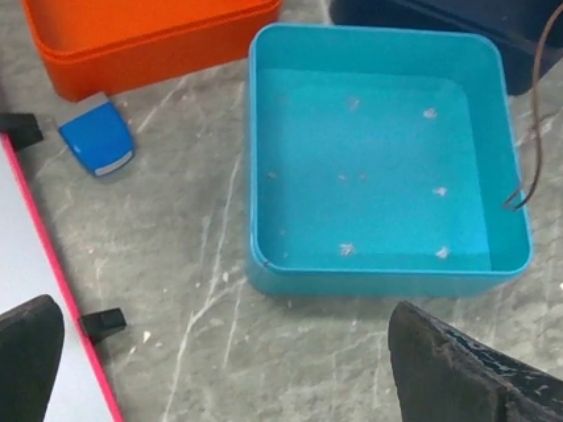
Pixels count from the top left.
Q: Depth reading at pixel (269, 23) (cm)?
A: The camera is separated from pixel (269, 23) by 43.5 centimeters.
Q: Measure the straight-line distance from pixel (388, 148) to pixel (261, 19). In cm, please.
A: The estimated distance from pixel (261, 19) to pixel (388, 148) is 13.7 centimeters.
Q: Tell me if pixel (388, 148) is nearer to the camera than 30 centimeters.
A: No.
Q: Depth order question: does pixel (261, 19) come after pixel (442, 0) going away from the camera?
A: No.
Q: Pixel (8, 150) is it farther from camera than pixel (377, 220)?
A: No.
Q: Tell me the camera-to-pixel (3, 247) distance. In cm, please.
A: The depth of pixel (3, 247) is 33.4 centimeters.
